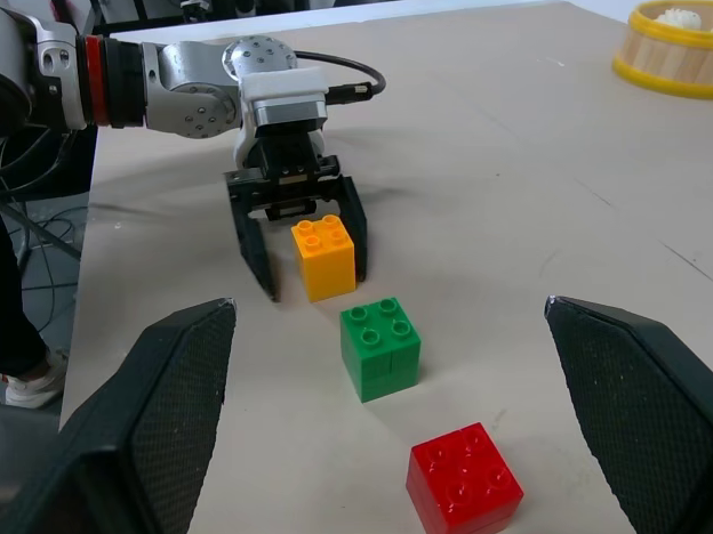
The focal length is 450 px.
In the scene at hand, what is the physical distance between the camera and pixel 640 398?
7.2cm

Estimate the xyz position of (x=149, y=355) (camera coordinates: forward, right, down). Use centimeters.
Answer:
(6.9, -3.2, 1.4)

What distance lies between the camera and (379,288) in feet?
0.920

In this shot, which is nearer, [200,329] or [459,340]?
[200,329]

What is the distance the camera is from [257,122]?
0.262m

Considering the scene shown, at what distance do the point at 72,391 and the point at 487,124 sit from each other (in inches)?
16.04

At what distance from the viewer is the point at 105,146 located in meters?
0.415

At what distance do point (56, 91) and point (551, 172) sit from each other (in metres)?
0.367

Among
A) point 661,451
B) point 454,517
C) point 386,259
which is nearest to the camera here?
point 661,451

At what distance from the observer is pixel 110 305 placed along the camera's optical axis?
274 mm

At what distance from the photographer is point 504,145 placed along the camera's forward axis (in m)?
0.416

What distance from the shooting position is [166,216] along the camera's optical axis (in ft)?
1.095

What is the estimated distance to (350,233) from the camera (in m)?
0.299

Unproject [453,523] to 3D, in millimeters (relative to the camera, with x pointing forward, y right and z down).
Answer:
(154, 33, 88)

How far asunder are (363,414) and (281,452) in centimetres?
4.2

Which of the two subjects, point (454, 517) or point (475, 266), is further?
point (475, 266)

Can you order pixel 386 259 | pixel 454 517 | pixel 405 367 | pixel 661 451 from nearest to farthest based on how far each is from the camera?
1. pixel 661 451
2. pixel 454 517
3. pixel 405 367
4. pixel 386 259

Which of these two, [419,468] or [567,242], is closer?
[419,468]

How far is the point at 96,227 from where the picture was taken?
324 millimetres

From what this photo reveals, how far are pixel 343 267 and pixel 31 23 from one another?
23.6 centimetres

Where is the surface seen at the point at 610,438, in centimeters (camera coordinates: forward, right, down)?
(8.0, 4.5, 3.0)

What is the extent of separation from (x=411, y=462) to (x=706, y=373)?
129 mm

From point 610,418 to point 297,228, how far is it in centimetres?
20.8
